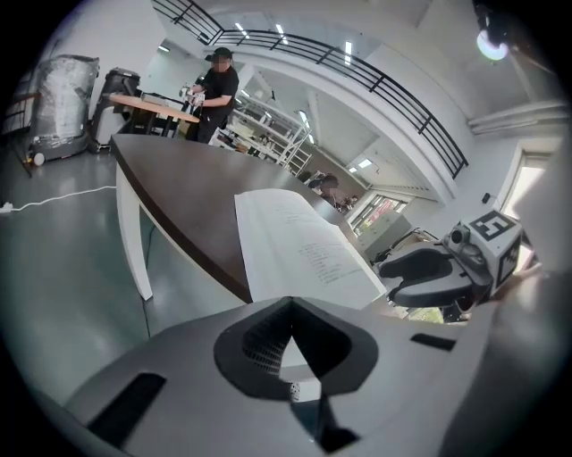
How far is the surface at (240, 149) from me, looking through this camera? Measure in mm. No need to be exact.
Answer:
2924 mm
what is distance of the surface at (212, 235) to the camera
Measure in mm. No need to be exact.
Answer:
147 mm
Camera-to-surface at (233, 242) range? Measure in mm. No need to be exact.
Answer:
162 mm
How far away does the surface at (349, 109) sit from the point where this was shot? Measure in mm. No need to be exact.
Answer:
1884 mm
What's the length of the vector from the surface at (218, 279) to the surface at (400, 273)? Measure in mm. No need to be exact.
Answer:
236 mm
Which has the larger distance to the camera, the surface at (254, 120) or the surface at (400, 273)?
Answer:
The surface at (254, 120)
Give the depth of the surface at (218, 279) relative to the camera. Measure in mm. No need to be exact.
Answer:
129 mm
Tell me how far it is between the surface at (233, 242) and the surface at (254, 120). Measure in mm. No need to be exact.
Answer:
3351 mm
